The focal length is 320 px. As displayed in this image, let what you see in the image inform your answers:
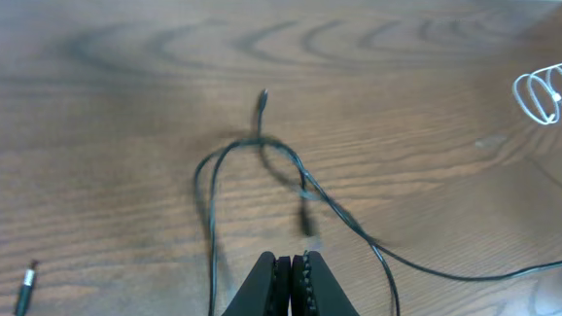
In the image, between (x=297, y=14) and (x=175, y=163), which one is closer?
(x=175, y=163)

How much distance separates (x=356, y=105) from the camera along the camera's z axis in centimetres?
45.2

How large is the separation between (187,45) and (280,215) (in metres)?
0.24

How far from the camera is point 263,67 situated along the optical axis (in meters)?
0.42

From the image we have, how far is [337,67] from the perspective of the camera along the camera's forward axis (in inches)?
18.24

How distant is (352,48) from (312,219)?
276 mm

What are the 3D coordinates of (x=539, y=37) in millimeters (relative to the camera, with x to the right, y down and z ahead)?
(580, -271, 684)

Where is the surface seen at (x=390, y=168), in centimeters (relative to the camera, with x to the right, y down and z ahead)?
(15.4, 1.5, 43.8)

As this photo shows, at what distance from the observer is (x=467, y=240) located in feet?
1.46

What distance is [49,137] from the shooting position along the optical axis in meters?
0.32

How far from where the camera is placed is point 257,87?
40.8 cm

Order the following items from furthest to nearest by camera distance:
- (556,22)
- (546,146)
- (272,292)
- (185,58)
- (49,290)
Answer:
(556,22), (546,146), (185,58), (49,290), (272,292)

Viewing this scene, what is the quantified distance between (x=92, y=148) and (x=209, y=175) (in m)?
0.12

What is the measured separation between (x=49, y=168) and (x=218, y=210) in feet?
0.54

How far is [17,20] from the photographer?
1.112ft

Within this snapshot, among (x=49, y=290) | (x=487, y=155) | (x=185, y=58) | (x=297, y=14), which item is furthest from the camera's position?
(x=487, y=155)

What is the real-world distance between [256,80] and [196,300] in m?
0.27

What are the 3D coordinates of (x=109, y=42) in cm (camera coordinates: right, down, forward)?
(-19.6, -13.2, 36.4)

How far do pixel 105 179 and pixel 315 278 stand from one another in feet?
1.00

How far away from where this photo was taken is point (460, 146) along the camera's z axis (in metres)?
0.50

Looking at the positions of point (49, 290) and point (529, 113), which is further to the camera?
point (529, 113)

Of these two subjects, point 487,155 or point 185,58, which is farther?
point 487,155

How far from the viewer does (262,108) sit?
1.316 ft
